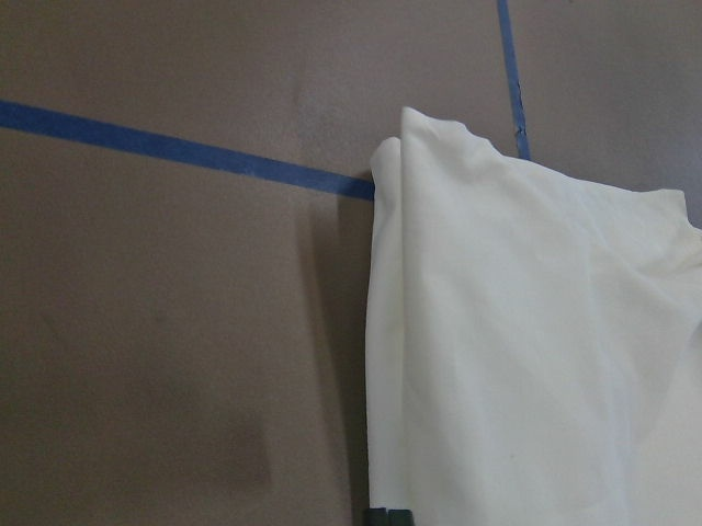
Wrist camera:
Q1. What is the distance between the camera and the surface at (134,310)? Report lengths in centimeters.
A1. 18.8 cm

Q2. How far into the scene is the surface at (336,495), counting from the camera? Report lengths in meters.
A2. 0.204 m

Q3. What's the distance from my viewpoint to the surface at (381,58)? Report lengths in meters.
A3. 0.282 m

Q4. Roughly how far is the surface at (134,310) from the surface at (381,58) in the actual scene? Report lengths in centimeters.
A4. 18.8 cm

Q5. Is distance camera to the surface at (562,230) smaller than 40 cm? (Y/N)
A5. Y

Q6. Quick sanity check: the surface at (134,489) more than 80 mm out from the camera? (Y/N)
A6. Y

